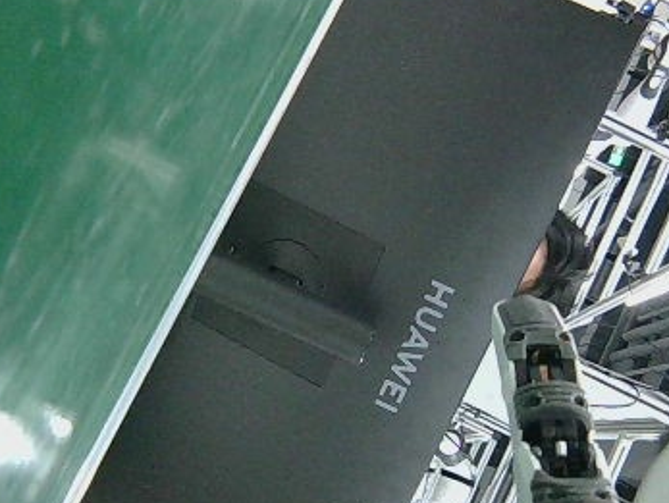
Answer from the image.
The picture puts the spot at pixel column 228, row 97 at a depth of 24.3 cm.
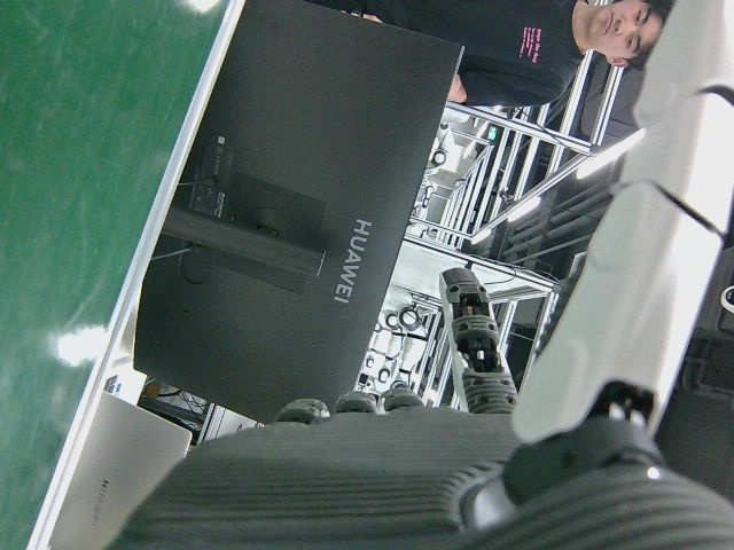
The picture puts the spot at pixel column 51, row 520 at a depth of 25.9 cm.
